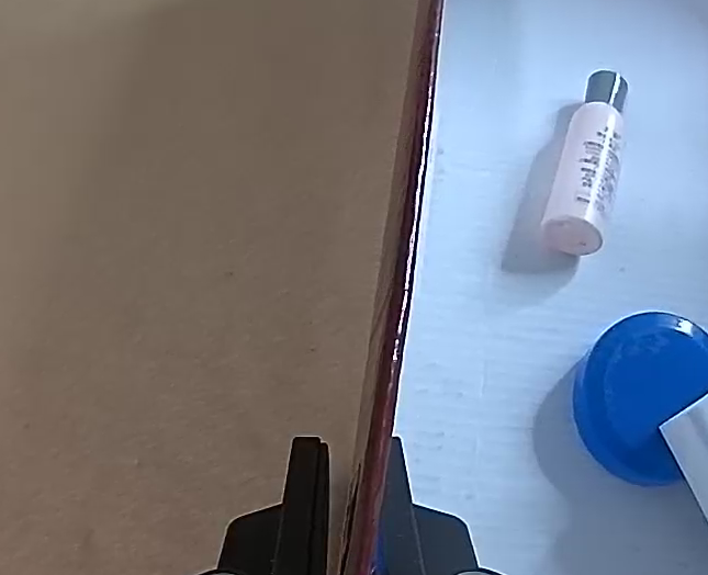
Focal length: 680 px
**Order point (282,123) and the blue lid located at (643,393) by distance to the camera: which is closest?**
The blue lid located at (643,393)

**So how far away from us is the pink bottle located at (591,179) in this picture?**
19.9 cm

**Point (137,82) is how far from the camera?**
25.3 cm

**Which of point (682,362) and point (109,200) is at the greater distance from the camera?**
Point (109,200)

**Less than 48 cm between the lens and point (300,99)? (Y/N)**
Y

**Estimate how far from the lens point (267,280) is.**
21.0 cm

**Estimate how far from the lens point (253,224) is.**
21.9 cm

